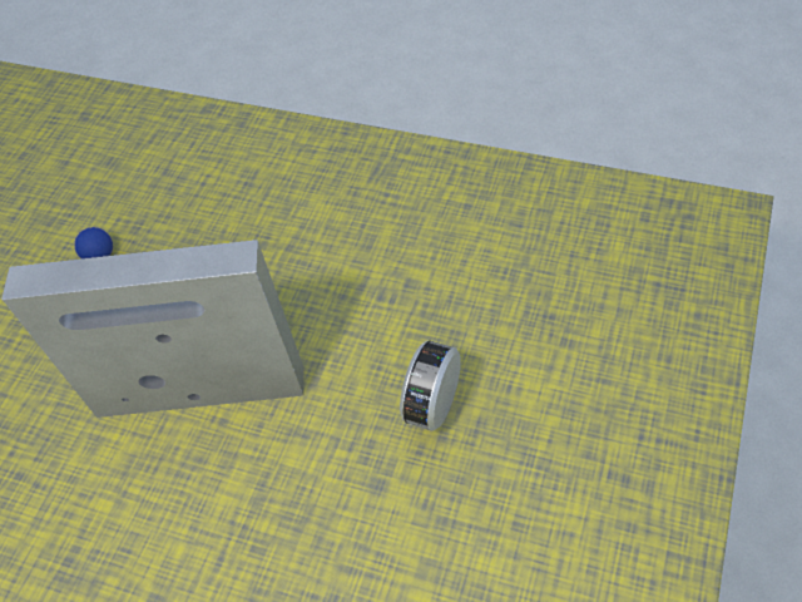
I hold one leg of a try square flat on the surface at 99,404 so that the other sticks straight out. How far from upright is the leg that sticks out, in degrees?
90
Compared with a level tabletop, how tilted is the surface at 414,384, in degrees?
32
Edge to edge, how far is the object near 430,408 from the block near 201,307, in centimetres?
11.7
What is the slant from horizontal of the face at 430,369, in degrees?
7
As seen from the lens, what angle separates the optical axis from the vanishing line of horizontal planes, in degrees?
54
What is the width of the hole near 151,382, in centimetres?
2.6
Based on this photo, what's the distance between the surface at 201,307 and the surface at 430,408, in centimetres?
23.1
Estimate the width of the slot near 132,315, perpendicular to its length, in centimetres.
2.6
